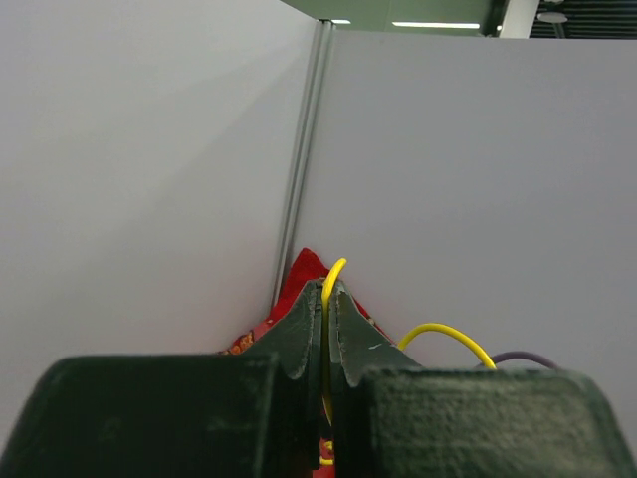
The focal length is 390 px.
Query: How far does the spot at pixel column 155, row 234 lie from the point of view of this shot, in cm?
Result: 68.9 cm
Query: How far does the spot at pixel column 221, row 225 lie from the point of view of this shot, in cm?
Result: 80.9 cm
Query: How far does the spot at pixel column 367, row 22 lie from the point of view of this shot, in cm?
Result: 307.4 cm
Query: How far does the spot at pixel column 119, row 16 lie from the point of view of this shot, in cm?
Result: 52.4 cm
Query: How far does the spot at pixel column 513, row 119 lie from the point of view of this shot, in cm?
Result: 67.7 cm
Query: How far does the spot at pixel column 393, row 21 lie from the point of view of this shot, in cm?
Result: 291.1 cm
